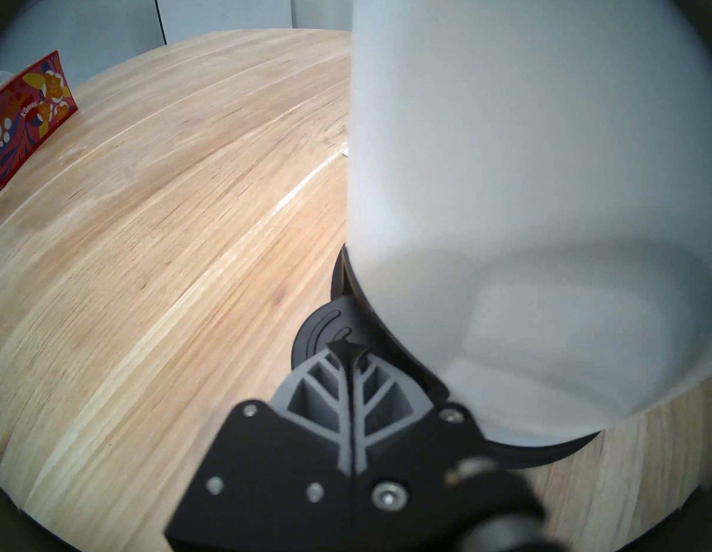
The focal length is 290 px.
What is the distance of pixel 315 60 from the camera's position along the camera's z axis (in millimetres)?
459

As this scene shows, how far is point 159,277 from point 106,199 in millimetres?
122

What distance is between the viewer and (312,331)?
0.130 metres

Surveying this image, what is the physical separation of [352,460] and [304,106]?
0.365 m

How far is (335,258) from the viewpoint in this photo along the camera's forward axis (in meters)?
0.181

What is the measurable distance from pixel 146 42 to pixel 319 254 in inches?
91.57

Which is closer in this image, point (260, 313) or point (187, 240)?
point (260, 313)

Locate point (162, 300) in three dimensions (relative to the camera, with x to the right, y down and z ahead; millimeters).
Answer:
(-113, 14, 156)

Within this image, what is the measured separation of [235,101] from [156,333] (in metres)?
0.320

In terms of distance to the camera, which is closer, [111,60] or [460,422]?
[460,422]

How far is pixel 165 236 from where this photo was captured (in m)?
0.187

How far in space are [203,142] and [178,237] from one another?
140 millimetres

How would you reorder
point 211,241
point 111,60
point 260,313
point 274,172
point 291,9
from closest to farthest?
1. point 260,313
2. point 211,241
3. point 274,172
4. point 111,60
5. point 291,9

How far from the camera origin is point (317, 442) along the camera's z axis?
0.064 metres

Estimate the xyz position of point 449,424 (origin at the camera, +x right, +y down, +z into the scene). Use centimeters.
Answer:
(2.3, 3.6, 6.7)

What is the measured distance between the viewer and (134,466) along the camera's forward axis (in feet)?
0.337

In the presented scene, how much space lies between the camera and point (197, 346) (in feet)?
0.462

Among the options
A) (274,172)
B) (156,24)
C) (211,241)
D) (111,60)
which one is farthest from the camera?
(156,24)

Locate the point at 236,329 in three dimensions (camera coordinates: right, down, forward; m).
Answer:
(-0.063, 0.028, 0.148)

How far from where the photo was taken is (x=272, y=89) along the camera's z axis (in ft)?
1.182

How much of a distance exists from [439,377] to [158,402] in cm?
12.8

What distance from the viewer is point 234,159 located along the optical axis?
248 millimetres

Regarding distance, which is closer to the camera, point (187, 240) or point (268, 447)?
point (268, 447)
